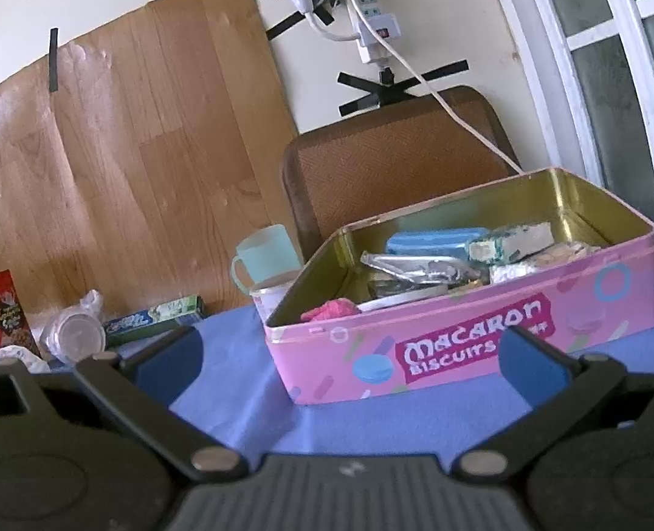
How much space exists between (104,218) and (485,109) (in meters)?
0.69

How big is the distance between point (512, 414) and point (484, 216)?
14.11 inches

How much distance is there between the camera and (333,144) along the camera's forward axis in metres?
0.69

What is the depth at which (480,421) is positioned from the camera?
0.836 feet

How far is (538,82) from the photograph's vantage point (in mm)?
661

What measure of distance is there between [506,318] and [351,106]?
20.66 inches

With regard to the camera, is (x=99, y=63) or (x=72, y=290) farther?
(x=72, y=290)

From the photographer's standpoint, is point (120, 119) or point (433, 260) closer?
point (433, 260)

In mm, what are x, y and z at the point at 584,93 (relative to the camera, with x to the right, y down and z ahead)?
(425, -277, 620)

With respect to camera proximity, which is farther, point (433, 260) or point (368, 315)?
point (433, 260)

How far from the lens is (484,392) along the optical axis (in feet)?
0.92

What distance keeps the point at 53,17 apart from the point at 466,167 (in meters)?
0.82

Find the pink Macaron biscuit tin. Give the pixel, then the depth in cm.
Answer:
(483, 349), 29.0 cm

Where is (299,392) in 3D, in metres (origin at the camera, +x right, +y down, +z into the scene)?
(-0.021, 0.098, 0.341)

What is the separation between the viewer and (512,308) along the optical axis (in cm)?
27.4

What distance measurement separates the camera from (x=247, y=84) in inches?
27.12

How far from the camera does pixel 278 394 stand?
1.191 feet

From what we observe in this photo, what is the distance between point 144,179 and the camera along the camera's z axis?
2.381ft
